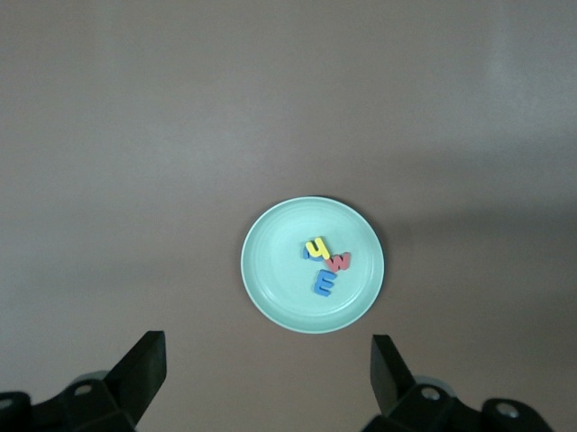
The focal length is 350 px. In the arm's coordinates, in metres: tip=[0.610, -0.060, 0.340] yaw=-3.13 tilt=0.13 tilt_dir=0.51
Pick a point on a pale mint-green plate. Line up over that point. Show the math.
Pale mint-green plate: at (279, 278)
Where the gripper would land: (310, 227)
Offset right in the image ~ -0.047 m
Offset up in the image ~ -0.076 m
Image right, in the arm's axes = (cos(yaw), sin(yaw)) = (cos(-3.13), sin(-3.13)) = (-1.000, -0.012)
Image up, in the arm's axes = (-sin(yaw), cos(yaw)) = (0.012, -1.000)
Move = offset right * image right + offset up * image up = -0.047 * (-1.000, -0.012) + (-0.076) * (0.012, -1.000) = (0.046, 0.077) m
New position = tip + move = (0.610, -0.060) + (0.046, 0.077) = (0.656, 0.017) m
Length of the move = sqrt(0.046**2 + 0.077**2) = 0.090 m
Already lined up (within 0.02 m)? 0.090 >= 0.02, so no
